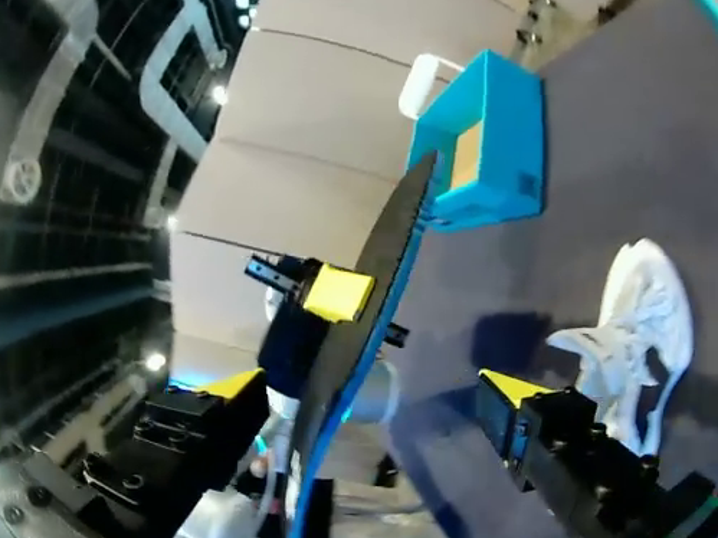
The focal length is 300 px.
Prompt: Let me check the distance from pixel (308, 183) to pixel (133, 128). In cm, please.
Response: 414.1 cm.

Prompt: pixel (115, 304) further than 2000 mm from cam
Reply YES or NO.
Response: YES.

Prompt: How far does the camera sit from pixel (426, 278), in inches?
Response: 33.0 in.

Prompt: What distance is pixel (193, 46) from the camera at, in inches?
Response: 151.1 in.

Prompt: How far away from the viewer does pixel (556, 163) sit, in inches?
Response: 16.1 in.

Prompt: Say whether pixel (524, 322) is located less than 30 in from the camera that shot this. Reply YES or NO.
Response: YES.

